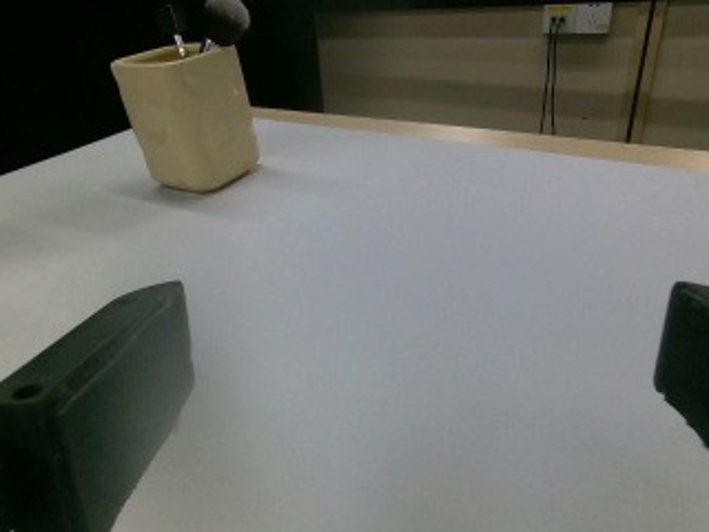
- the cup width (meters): 0.096
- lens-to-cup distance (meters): 0.370
